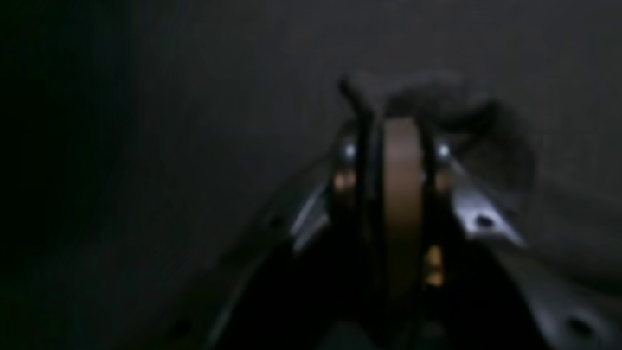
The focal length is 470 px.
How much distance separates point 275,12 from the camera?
0.280m

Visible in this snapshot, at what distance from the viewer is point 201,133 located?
25.5 centimetres

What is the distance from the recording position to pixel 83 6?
0.922ft

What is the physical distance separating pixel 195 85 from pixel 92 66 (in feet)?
0.176

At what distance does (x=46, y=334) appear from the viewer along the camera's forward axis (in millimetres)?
224

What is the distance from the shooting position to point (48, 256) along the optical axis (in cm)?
23.6

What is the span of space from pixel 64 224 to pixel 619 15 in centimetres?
34.4

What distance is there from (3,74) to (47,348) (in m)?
0.141

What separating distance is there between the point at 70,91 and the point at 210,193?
0.301 ft

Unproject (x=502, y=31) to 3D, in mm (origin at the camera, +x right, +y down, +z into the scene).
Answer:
(119, -89, 276)

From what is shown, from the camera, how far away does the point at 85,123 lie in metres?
0.257

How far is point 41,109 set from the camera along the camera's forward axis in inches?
10.25

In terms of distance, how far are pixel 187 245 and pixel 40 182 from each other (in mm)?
77

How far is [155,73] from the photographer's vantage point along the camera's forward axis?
26.6 cm

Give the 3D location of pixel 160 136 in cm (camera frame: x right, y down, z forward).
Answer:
(-7.5, -1.9, 25.4)

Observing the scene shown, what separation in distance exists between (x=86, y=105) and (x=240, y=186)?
0.297 feet

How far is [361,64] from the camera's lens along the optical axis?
268 mm

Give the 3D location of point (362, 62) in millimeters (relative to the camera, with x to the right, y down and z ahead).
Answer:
(30, -65, 269)
